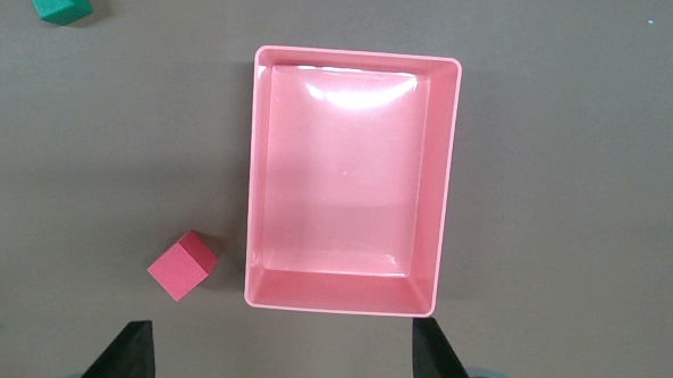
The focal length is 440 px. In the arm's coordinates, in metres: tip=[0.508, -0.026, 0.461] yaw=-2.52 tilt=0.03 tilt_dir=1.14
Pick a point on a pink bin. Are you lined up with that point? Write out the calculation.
Pink bin: pixel (440, 187)
Going straight down, the gripper lands at: (311, 165)
Error right in the image ≈ 0.162 m
Error up in the image ≈ -0.019 m
Image right, in the arm's axes = (cos(yaw), sin(yaw)) = (cos(-2.52), sin(-2.52)) = (-0.813, -0.582)
Image up, in the arm's axes = (-sin(yaw), cos(yaw)) = (0.582, -0.813)
Move = error right * image right + error up * image up = 0.162 * (-0.813, -0.582) + (-0.019) * (0.582, -0.813) = (-0.143, -0.079) m
Goal = tip + move = (0.508, -0.026) + (-0.143, -0.079) = (0.365, -0.105) m
Distance to move = sqrt((-0.143)^2 + (-0.079)^2) = 0.163 m
Lined up (within 0.02 m)? 0.163 >= 0.02, so no
